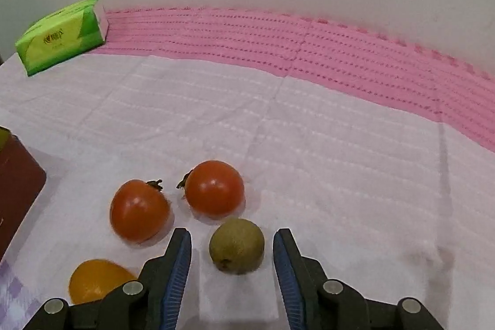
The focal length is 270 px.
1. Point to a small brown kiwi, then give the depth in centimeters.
(x=236, y=245), 11.9 cm
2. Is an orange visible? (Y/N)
Y
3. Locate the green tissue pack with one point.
(x=60, y=39)
